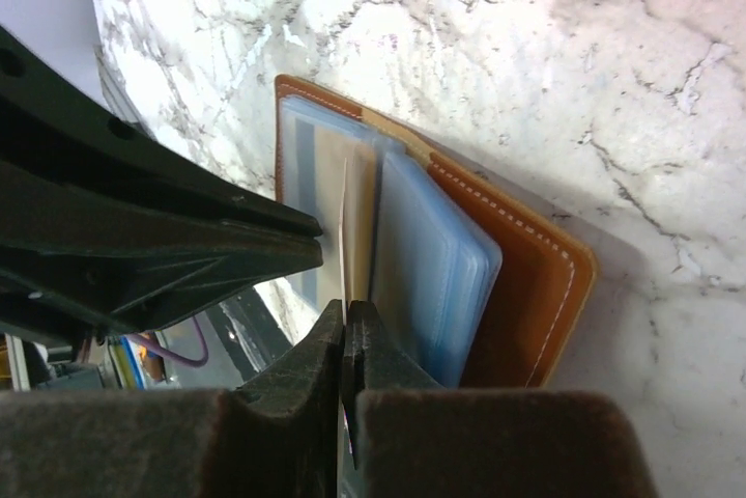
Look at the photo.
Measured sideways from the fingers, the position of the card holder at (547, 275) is 4.8 cm to the right.
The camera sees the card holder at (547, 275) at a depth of 10.5 cm.
